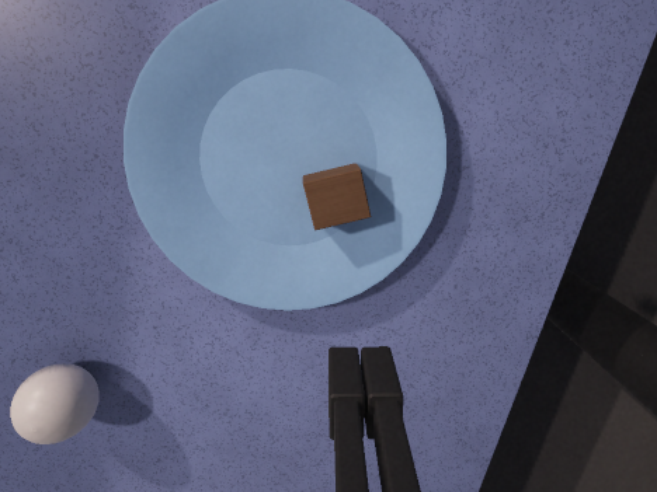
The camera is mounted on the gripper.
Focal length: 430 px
Aiming the tool tip at the ball without moving forward requires 0.24 m left and 0.17 m down.
Aiming the tool tip at the plate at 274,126 without moving forward requires 0.05 m left and 0.05 m up.
Aiming the tool tip at the point at 128,388 without moving forward requires 0.20 m left and 0.20 m down.
Aiming the tool tip at the point at 468,67 without moving forward requires 0.11 m right and 0.10 m up.
The camera sees the block at a depth of 0.34 m.
